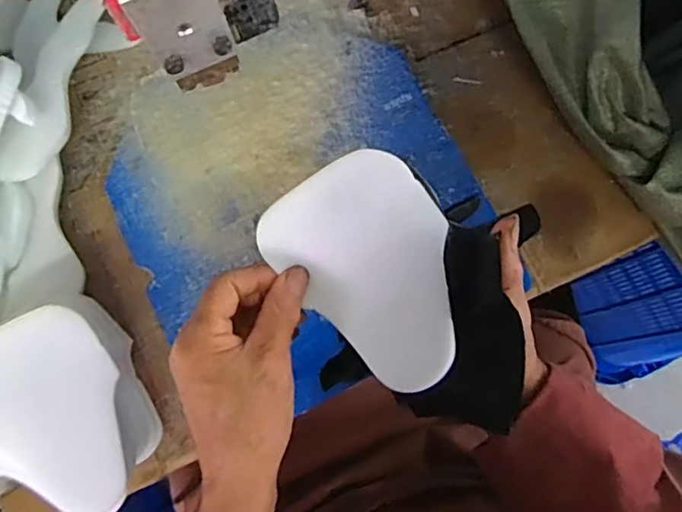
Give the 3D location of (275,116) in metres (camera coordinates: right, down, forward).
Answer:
(-0.059, -0.124, 0.529)

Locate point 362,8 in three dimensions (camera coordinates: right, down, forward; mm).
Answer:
(21, -235, 561)

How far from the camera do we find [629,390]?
1.132 m

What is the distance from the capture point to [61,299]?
0.482m

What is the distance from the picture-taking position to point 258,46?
1.807 feet

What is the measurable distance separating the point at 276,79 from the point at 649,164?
1.090 ft

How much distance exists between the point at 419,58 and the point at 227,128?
7.44 inches

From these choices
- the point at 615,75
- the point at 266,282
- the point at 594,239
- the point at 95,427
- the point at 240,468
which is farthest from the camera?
the point at 594,239

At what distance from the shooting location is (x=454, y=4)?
1.848ft

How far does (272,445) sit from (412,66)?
14.63 inches

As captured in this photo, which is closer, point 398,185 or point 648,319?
point 398,185

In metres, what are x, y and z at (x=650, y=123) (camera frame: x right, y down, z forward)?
(0.251, -0.107, 0.481)

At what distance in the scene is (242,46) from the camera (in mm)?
554

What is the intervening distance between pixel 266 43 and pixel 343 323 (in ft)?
1.035

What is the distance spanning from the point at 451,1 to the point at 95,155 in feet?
1.186

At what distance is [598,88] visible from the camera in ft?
1.544

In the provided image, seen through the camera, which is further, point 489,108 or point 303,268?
point 489,108

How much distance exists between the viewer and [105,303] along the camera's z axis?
0.507m

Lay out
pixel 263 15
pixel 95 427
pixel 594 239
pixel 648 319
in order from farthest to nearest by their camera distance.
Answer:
pixel 648 319 > pixel 594 239 > pixel 95 427 > pixel 263 15

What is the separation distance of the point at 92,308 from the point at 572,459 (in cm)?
37.9

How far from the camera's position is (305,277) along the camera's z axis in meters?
0.364

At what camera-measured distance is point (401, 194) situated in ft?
1.091

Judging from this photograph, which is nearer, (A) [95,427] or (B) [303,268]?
(B) [303,268]
